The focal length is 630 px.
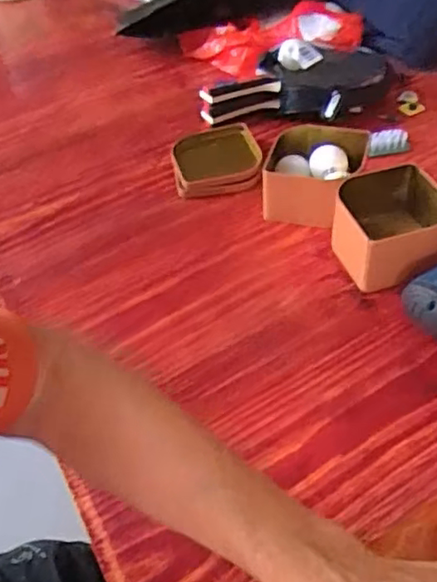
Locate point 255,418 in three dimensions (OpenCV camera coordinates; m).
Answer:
(0.029, 0.101, 0.512)

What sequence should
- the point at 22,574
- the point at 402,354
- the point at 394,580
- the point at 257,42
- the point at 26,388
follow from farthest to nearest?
the point at 257,42, the point at 402,354, the point at 22,574, the point at 26,388, the point at 394,580

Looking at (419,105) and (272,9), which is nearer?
(419,105)

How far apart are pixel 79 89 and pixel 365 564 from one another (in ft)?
2.667

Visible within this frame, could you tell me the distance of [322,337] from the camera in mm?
552

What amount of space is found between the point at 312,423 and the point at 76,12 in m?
0.954

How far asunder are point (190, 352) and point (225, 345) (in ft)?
0.104

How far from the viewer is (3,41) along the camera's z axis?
1.098m

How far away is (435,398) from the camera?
19.83 inches

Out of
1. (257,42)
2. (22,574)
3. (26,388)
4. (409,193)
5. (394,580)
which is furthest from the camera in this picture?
(257,42)

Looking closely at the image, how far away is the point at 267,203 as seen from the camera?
666mm

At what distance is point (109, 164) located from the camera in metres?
0.774

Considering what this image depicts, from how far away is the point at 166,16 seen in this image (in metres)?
0.940

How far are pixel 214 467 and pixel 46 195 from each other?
0.500 m

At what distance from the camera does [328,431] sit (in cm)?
49.8

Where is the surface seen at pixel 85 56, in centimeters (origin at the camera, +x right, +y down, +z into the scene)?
(-21.4, -37.8, 99.0)

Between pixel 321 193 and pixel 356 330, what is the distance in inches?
5.84

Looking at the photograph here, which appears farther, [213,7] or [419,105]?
[213,7]

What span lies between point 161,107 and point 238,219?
27.1cm

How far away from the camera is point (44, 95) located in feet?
3.043

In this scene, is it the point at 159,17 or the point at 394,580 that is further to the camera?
the point at 159,17

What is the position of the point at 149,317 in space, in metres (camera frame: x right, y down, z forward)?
(-0.066, 0.025, 0.601)

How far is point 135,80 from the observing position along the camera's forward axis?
36.26 inches
